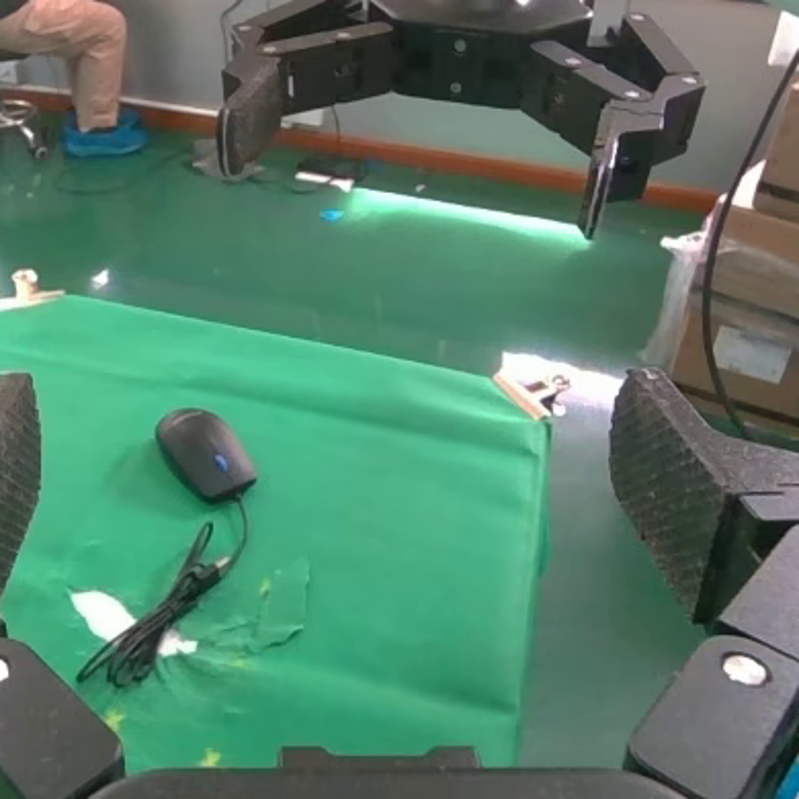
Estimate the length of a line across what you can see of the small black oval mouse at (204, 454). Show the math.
Physical span ≈ 6.1 cm
Endpoints: (176, 474), (236, 434)
Span in the image = √((236 − 176)² + (474 − 434)²) = 72 px
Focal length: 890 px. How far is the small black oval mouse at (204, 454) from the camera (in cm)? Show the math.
Depth = focal length × physical span / span in the image = 890 × 6.1 / 72 = 75.4 cm
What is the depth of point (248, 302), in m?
2.528
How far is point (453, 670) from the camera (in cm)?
59.8
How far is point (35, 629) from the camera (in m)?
0.618
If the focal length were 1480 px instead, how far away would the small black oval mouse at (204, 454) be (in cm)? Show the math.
Depth = focal length × physical span / span in the image = 1480 × 6.1 / 72 = 125.4 cm
